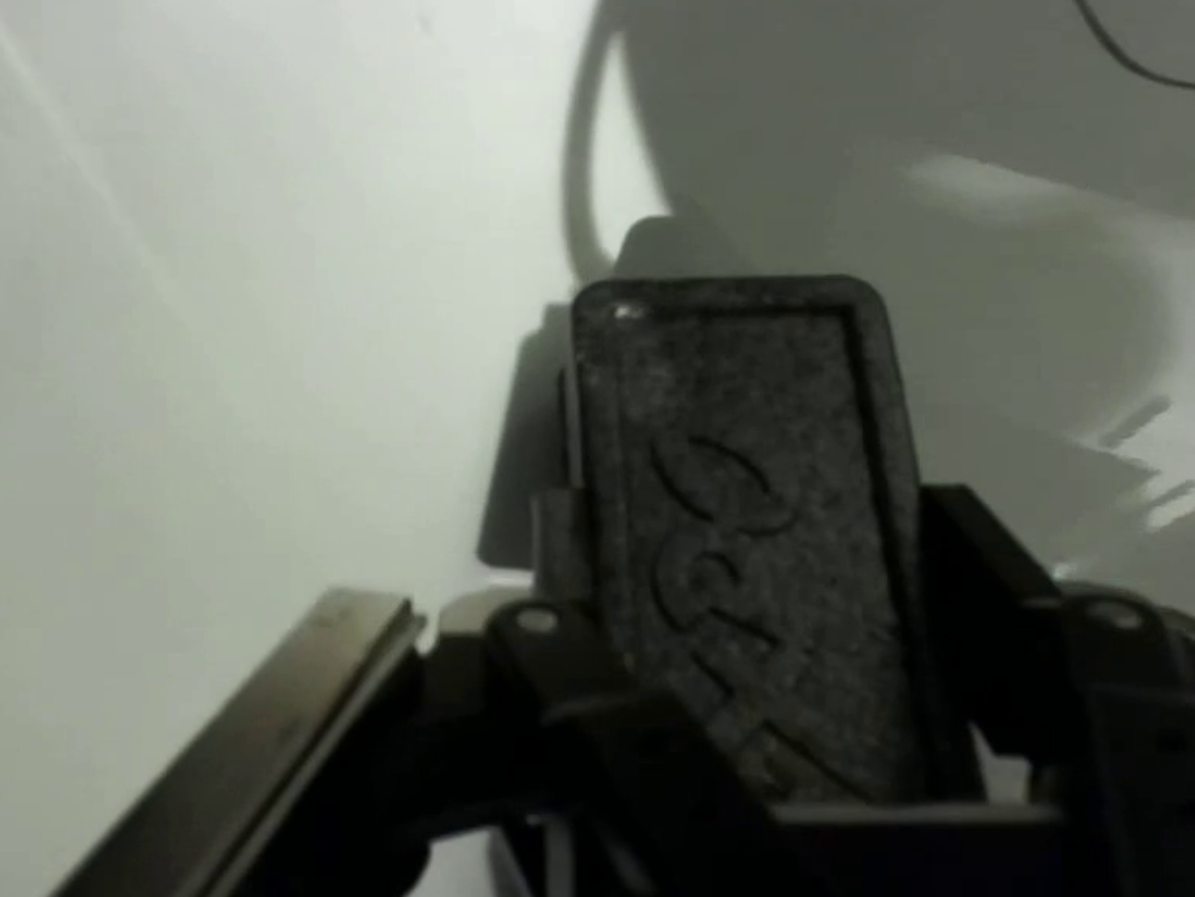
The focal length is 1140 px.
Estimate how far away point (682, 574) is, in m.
0.146
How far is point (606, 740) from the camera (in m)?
0.095
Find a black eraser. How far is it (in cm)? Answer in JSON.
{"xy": [751, 380], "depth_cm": 16.1}
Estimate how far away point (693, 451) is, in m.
0.155
